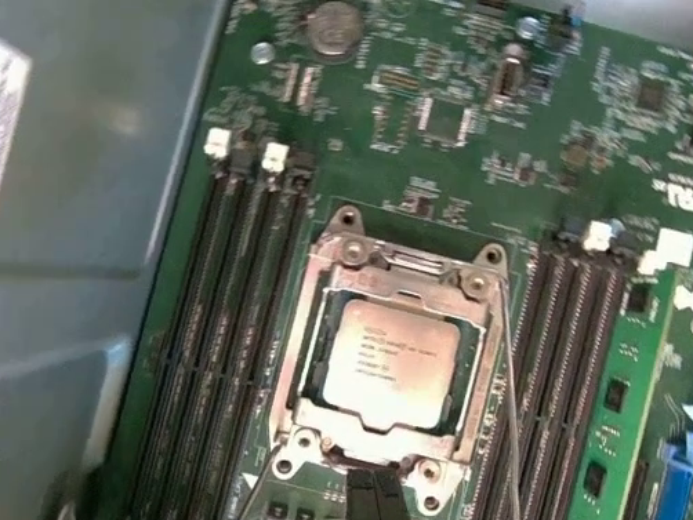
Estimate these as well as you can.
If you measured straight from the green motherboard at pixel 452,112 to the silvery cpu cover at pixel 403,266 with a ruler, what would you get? I'd say 6.1 centimetres.
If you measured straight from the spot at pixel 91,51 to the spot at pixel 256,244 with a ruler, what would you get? I'd say 8.8 centimetres.
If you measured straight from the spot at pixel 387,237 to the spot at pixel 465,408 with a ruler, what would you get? I'd say 6.9 centimetres.
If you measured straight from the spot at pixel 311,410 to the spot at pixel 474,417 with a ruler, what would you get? I'd say 6.0 centimetres.
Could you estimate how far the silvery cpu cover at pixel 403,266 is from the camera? The depth is 19.5 centimetres.
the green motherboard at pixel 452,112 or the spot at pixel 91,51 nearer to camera Looks like the spot at pixel 91,51.
